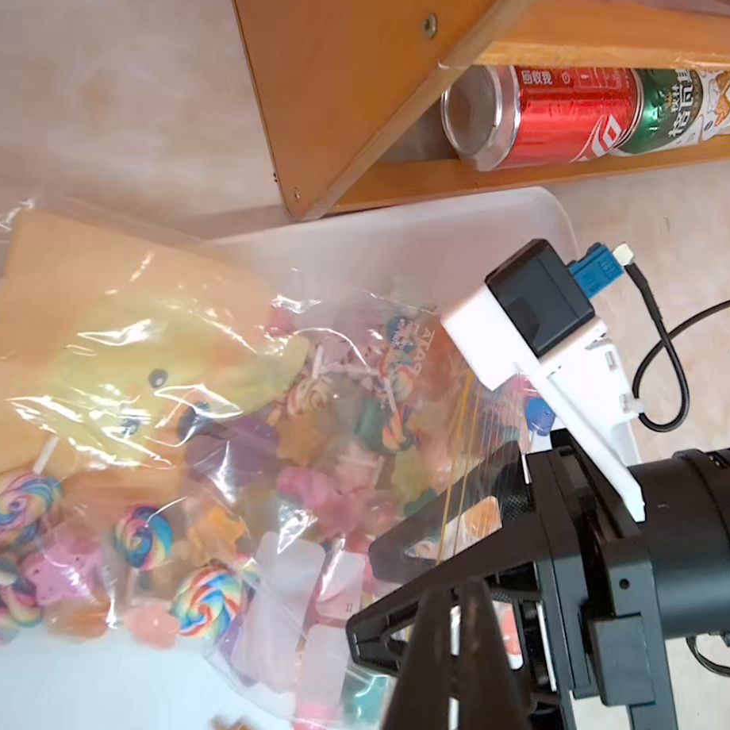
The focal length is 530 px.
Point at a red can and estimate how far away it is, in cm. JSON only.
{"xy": [520, 113], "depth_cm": 27.0}
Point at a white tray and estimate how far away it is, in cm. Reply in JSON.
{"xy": [101, 716], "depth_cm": 20.6}
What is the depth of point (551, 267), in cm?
16.5
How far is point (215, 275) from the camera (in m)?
0.239
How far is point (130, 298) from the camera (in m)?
0.221
